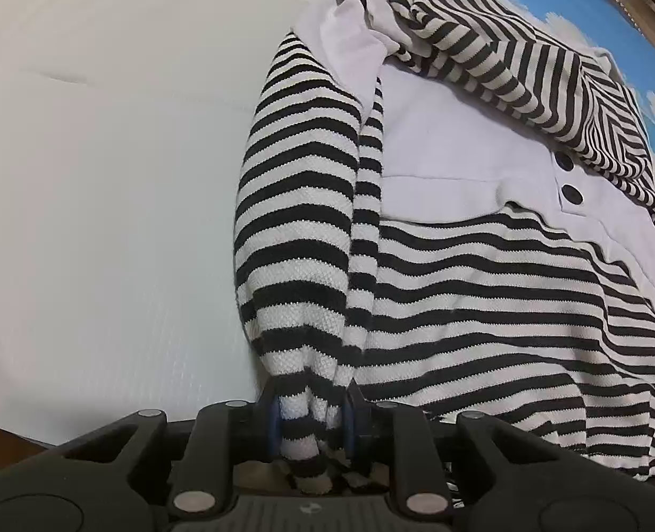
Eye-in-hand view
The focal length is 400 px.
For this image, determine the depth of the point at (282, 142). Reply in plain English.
19.6 centimetres from the camera.
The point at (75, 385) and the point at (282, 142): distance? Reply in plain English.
It comes to 14.8 centimetres.
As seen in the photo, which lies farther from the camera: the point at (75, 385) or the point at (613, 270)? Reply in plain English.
The point at (613, 270) is more distant.
